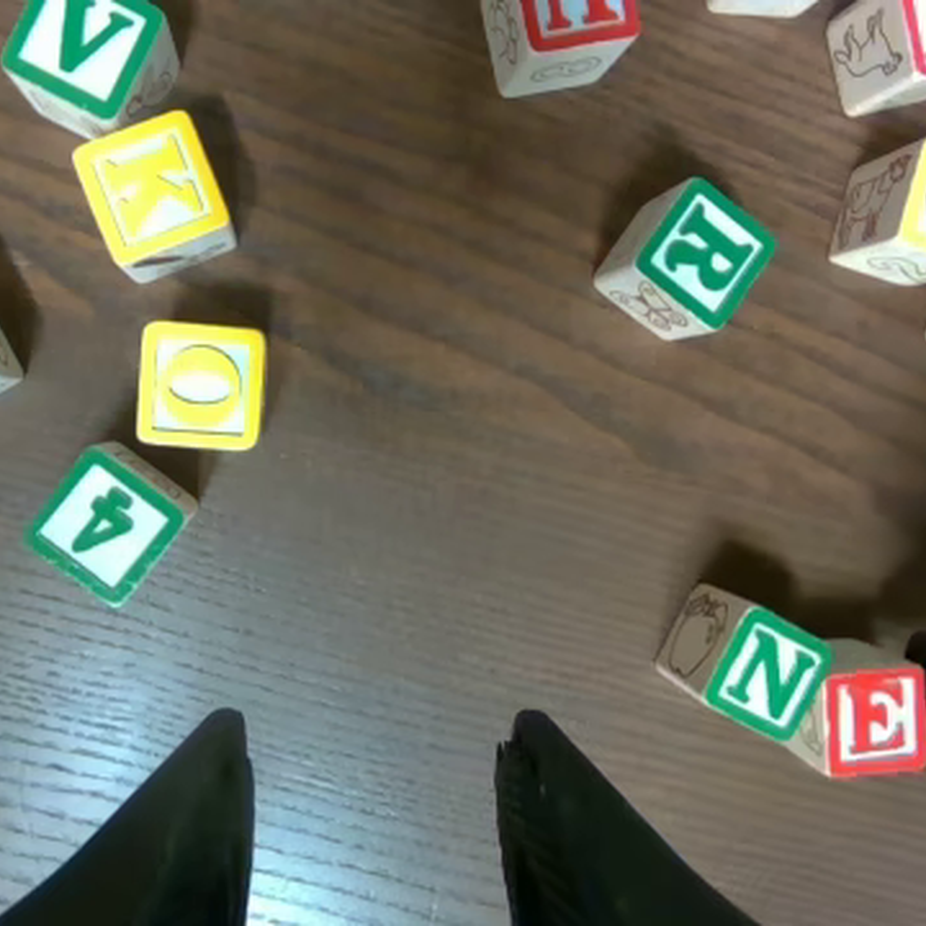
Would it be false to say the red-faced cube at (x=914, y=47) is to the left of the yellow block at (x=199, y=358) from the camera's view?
yes
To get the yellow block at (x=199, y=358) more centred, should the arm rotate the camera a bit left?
yes
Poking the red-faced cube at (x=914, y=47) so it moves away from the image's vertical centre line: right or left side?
left
